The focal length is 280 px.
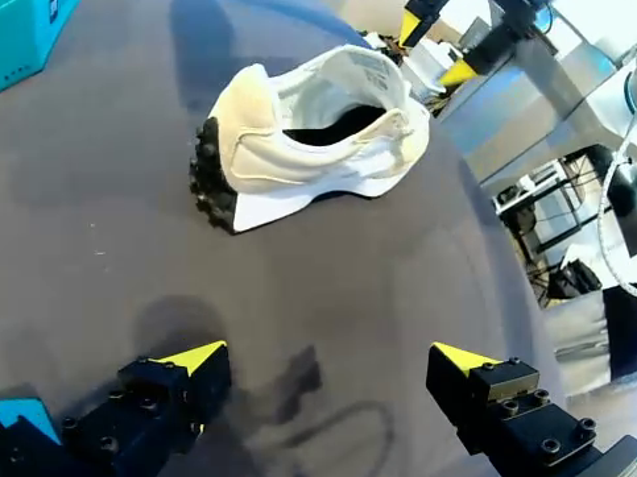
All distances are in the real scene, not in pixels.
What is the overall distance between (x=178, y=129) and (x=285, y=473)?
12.67 inches

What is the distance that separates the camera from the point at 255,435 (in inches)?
6.46

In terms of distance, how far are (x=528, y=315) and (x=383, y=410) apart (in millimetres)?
332

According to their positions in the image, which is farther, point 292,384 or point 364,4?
point 364,4

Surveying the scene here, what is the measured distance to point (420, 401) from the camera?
225 millimetres

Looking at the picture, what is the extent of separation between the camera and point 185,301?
0.613 feet

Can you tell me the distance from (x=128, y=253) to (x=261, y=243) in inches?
4.44

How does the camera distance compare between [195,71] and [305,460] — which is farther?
[195,71]

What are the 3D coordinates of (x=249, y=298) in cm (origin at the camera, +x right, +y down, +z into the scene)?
(-5.3, 4.6, 20.8)

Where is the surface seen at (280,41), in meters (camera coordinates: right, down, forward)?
(-0.069, -0.332, 0.383)

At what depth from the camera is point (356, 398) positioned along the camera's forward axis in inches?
8.11

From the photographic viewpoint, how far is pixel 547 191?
0.931 metres

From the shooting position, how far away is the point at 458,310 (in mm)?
293

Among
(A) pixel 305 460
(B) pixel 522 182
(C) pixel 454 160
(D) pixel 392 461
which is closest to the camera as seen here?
(A) pixel 305 460

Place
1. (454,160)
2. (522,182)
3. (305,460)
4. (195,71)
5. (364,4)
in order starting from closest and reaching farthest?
(305,460) → (195,71) → (454,160) → (522,182) → (364,4)

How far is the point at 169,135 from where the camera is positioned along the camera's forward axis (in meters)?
0.234

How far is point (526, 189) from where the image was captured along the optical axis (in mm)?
1546

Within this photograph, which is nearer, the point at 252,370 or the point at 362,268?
the point at 252,370

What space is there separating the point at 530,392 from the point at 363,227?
23.4 centimetres

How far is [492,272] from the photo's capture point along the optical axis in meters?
0.352

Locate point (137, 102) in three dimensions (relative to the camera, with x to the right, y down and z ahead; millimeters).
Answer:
(-200, -149, 232)

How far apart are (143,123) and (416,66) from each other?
2456 mm

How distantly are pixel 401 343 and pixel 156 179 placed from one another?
27.1cm
